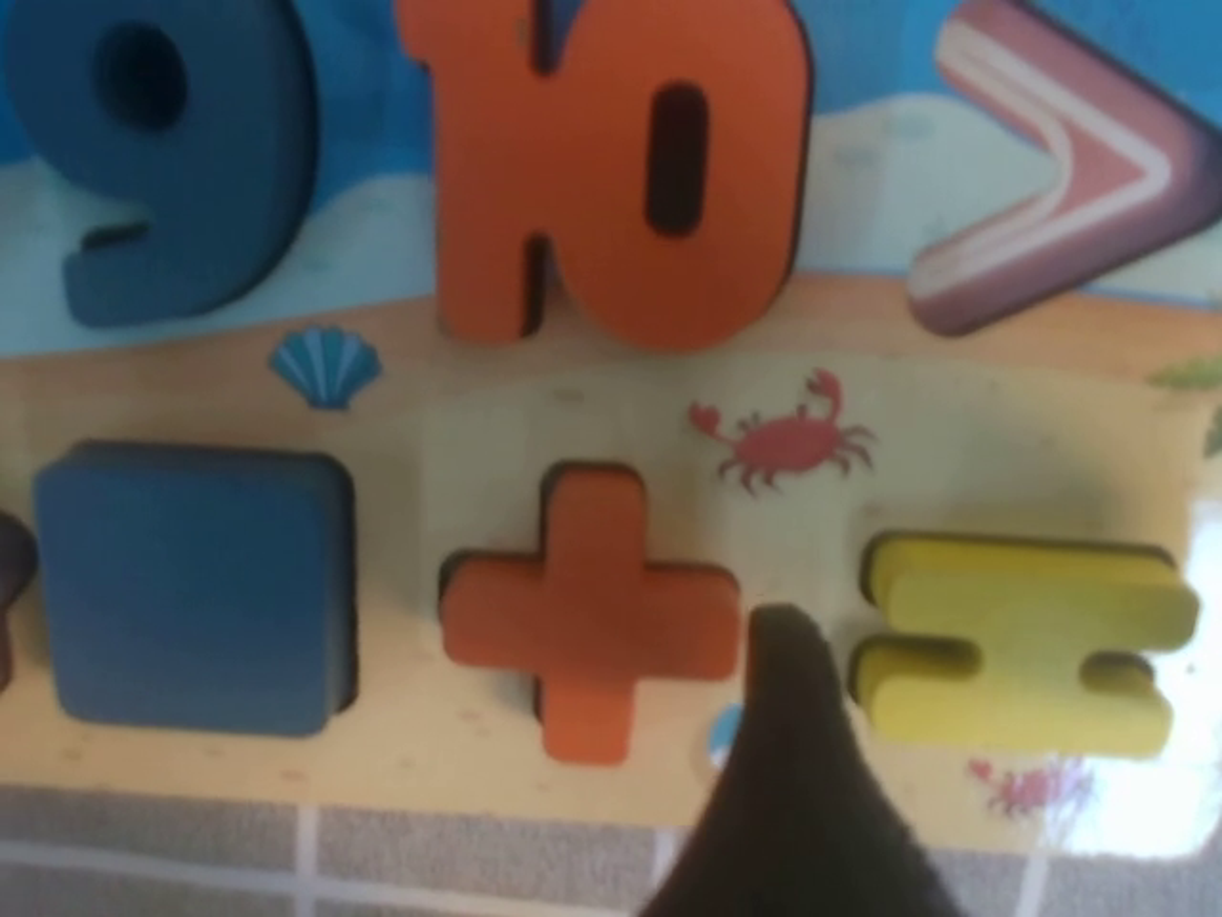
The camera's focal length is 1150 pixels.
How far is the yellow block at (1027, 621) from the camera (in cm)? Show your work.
Actual span ≈ 2.4 cm
Opposite edges: (1019, 750), (1032, 542)
Span in pixels = √((1032 - 1019)² + (750 - 542)²) = 208 px
Depth = focal length · actual span / span in pixels = 1150 · 2.4 / 208 = 13.3 cm
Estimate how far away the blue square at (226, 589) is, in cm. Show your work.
Actual span ≈ 3.5 cm
Opposite edges: (44, 589), (354, 589)
Span in pixels = 354 - 44 = 310 px
Depth = focal length · actual span / span in pixels = 1150 · 3.5 / 310 = 13.0 cm
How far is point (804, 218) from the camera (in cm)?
12.5
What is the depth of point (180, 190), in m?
0.12
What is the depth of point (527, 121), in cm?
11.7
